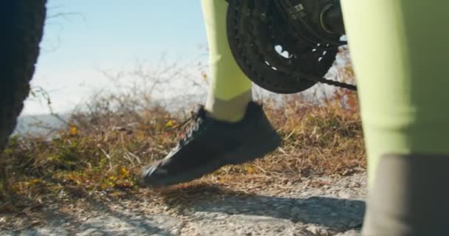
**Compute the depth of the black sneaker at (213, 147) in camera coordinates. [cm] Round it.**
151

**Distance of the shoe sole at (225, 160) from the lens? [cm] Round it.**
152

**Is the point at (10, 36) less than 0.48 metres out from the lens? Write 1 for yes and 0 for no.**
0

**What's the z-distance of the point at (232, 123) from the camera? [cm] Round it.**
152

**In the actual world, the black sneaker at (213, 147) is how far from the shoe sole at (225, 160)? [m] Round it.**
0.03

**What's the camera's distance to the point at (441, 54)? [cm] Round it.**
88

